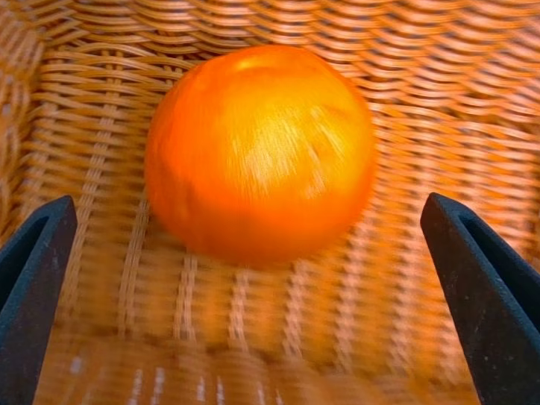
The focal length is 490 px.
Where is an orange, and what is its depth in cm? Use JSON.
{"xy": [260, 150], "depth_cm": 14.5}
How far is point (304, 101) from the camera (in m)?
0.15
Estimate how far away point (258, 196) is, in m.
0.15
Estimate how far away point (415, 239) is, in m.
0.21
